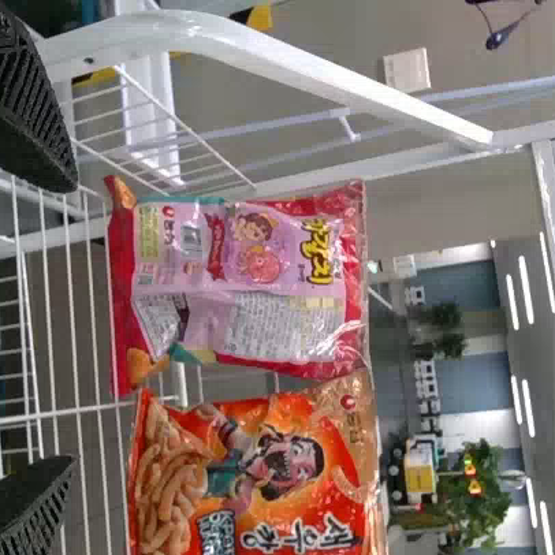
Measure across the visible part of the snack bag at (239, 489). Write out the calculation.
Physical span ≈ 19.8 cm
Edges: (128, 500), (376, 476)
Apparent span = √((376 − 128)² + (500 − 476)²) = 249 px
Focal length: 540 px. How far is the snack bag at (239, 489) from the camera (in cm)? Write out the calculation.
Depth = focal length × physical span ÷ apparent span = 540 × 19.8 ÷ 249 = 42.9 cm
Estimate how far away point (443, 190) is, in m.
1.470
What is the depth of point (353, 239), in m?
0.465
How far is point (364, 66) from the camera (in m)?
1.527
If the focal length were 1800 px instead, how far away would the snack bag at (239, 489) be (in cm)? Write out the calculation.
Depth = focal length × physical span ÷ apparent span = 1800 × 19.8 ÷ 249 = 143.1 cm
